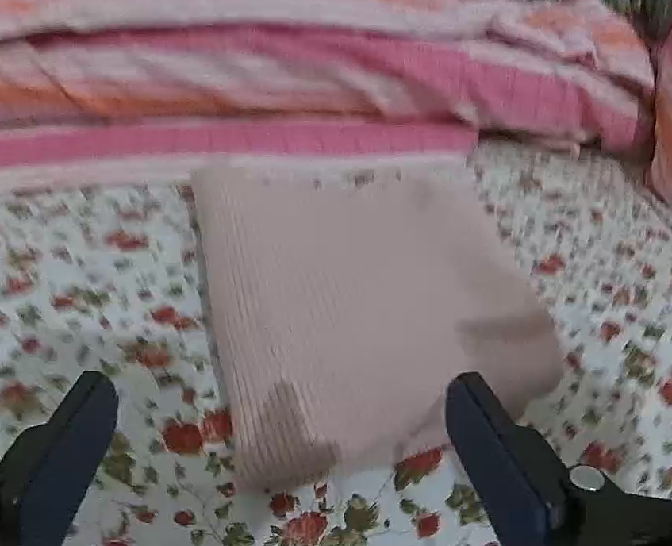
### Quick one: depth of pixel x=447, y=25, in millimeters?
~525 millimeters

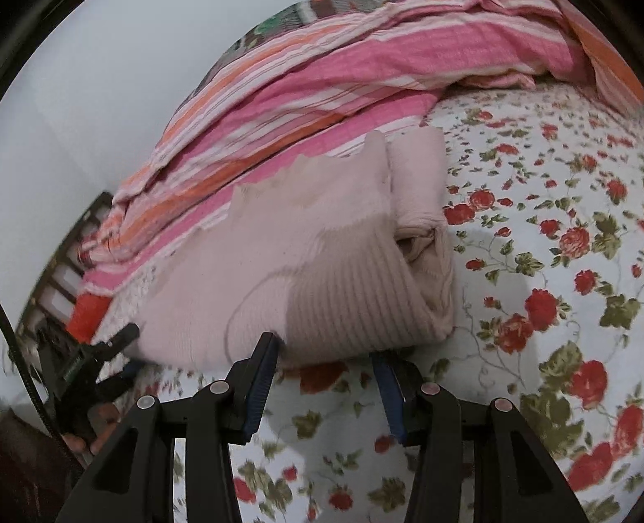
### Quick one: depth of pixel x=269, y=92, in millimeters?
~320 millimeters

